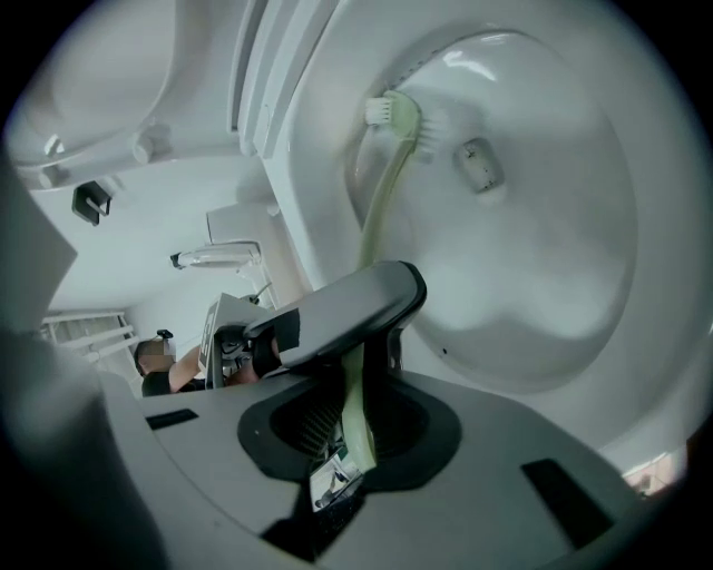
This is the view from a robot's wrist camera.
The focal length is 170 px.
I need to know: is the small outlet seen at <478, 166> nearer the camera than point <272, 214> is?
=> yes
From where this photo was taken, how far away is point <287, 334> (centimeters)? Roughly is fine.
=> around 8 centimeters
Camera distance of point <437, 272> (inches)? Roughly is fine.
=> around 10 inches
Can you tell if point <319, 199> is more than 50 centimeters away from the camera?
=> no
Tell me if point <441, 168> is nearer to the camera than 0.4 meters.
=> yes
